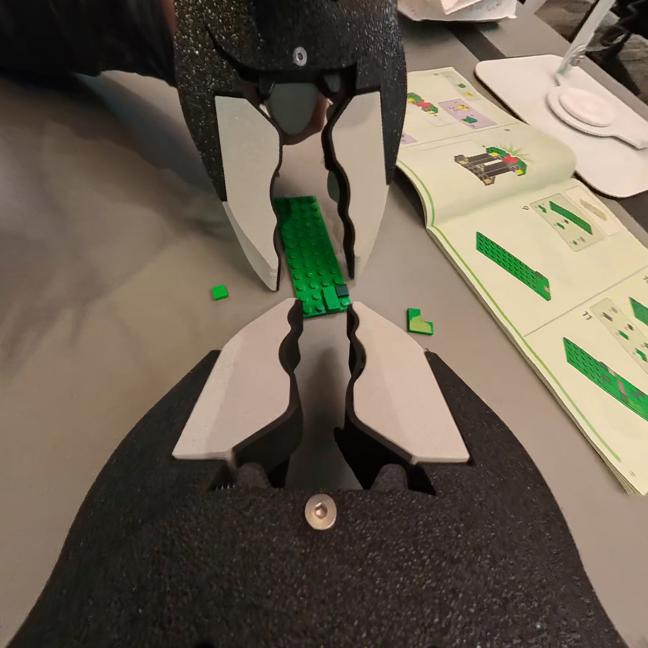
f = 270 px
Given pixel x=319, y=277 and the instruction booklet located at x=525, y=245, the farther one from the lens is the instruction booklet located at x=525, y=245.
Seen from the camera, of pixel x=153, y=211 and pixel x=563, y=467 the further one is pixel x=153, y=211.
Between pixel x=208, y=330 and pixel x=499, y=461, the nearer to the camera turns out to be pixel x=499, y=461.
The z-distance from the camera to pixel x=561, y=371 is 17.2 cm.
The depth at pixel x=57, y=82 is 22.1 cm.
